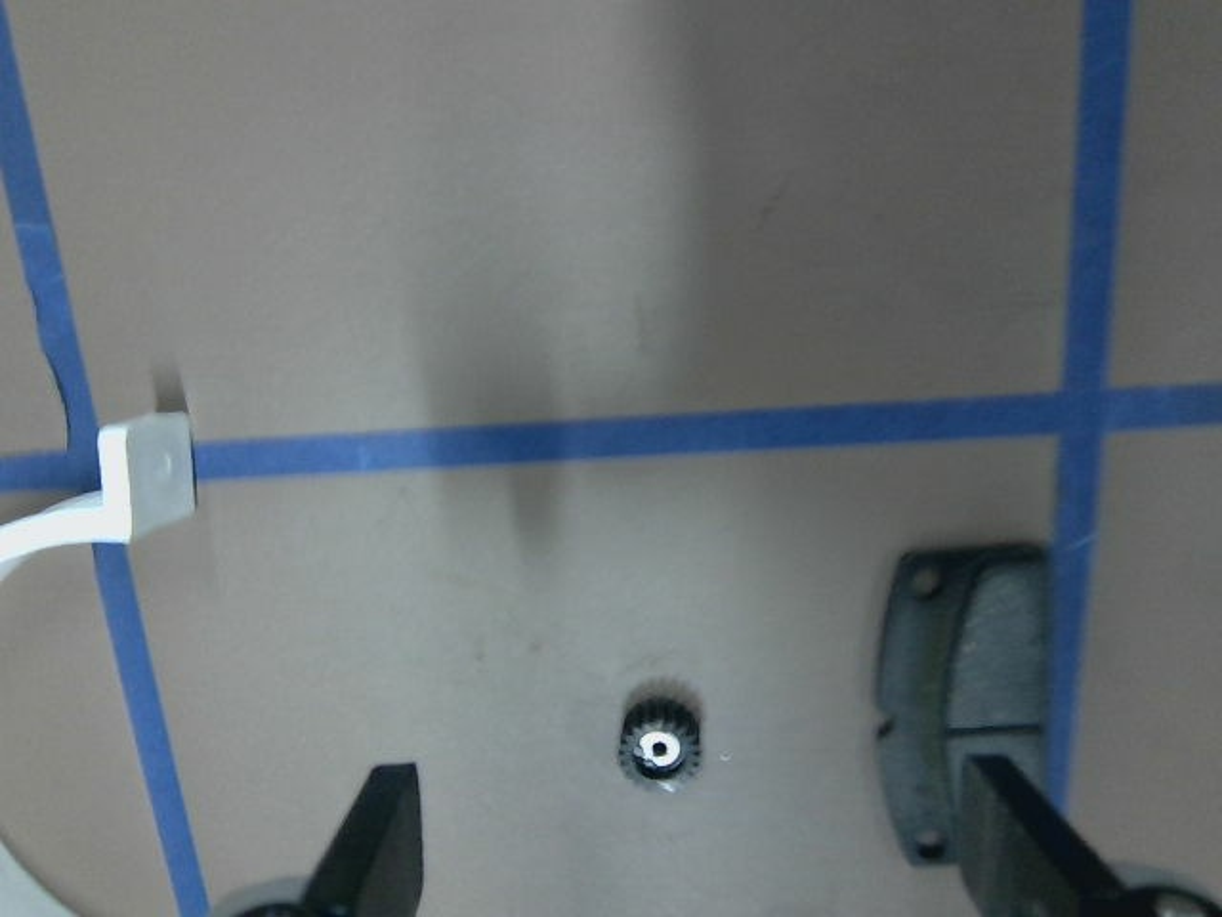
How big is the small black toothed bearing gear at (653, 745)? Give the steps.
Real size ≈ 2.2 cm
Endpoints: (619, 745), (699, 745)
Apparent size = 699 − 619 = 80 px
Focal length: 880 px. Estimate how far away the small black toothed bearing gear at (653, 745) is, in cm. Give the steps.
Depth = focal length × real size ÷ apparent size = 880 × 2.2 ÷ 80 = 24.2 cm
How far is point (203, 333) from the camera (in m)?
0.22
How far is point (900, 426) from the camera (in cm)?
21.7
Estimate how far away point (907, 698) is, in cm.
22.7
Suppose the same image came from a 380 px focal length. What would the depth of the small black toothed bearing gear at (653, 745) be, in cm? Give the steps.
Depth = focal length × real size ÷ apparent size = 380 × 2.2 ÷ 80 = 10.5 cm
